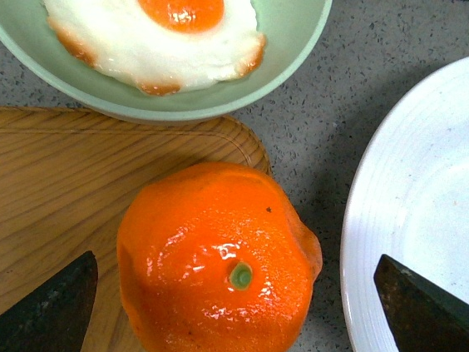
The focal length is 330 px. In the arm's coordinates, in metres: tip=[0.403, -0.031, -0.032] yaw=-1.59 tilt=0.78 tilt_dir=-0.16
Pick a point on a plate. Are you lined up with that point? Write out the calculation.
Plate: pixel (422, 220)
Where the gripper would land if lowered straight down: (235, 264)
Error right in the image: about 0.122 m
Error up in the image: about 0.031 m
Image right, in the arm's axes = (cos(yaw), sin(yaw)) = (cos(-1.59), sin(-1.59)) = (-0.019, -1.000)
Image up, in the arm's axes = (-sin(yaw), cos(yaw)) = (1.000, -0.019)
Move = error right * image right + error up * image up = 0.122 * (-0.019, -1.000) + 0.031 * (1.000, -0.019) = (0.029, -0.123) m
Goal = tip + move = (0.403, -0.031) + (0.029, -0.123) = (0.432, -0.154) m
Length of the move = sqrt(0.029^2 + (-0.123)^2) = 0.126 m
Lined up (within 0.02 m)? 0.126 >= 0.02, so no
